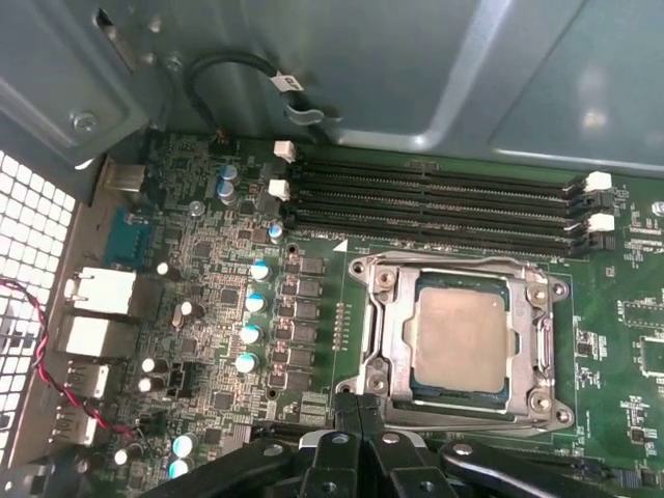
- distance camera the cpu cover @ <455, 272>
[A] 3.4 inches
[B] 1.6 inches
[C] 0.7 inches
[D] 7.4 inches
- D
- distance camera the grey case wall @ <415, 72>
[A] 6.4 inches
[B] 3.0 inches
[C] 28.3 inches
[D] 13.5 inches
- A
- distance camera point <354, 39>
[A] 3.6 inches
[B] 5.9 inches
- B
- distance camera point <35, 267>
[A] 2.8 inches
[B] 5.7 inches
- B
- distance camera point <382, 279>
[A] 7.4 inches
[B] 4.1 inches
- A
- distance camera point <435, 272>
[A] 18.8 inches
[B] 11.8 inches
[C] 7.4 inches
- C
